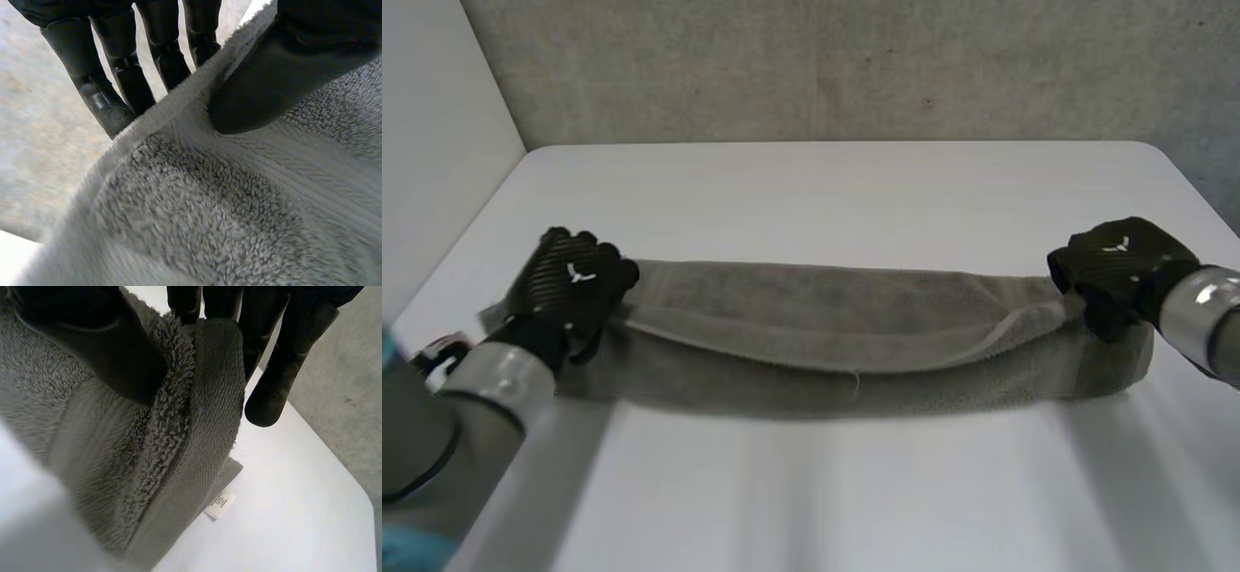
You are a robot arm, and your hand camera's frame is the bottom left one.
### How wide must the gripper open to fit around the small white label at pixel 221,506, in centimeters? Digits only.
1.8

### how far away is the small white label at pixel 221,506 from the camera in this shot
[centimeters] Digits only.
26.5

